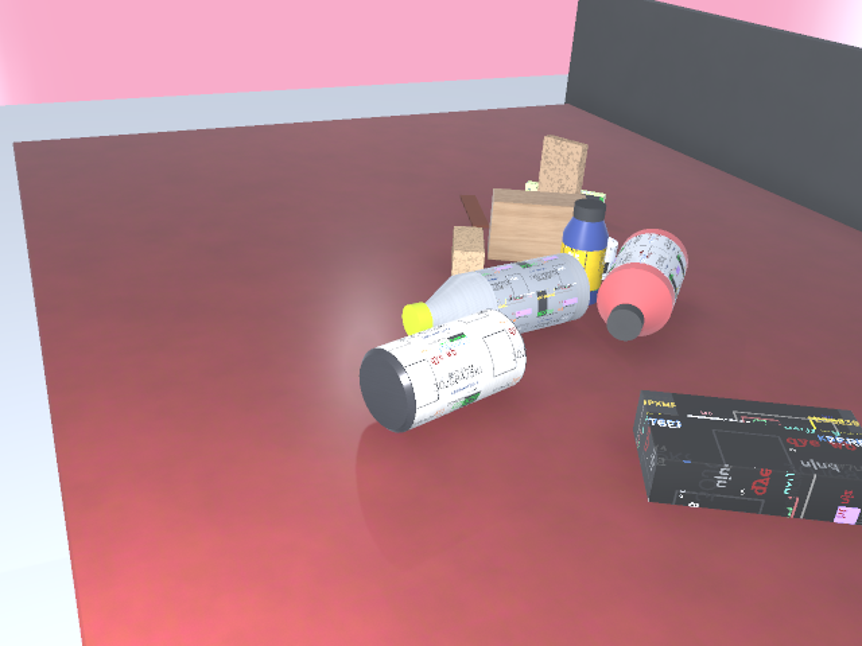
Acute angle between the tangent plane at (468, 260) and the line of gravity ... 0 deg
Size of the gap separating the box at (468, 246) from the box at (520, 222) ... 0.8 cm
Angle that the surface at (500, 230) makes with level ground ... 90 deg
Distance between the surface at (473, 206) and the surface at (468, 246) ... 20.6 cm
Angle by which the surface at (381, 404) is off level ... 90 deg
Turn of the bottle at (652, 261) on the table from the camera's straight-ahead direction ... 20 deg
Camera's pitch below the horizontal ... 28 deg
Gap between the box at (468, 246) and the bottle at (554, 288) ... 6.5 cm
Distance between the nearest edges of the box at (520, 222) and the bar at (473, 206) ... 4.8 cm
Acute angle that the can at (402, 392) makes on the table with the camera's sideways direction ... 41 deg
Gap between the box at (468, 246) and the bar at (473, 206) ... 8.0 cm
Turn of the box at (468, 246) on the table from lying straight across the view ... 89 deg
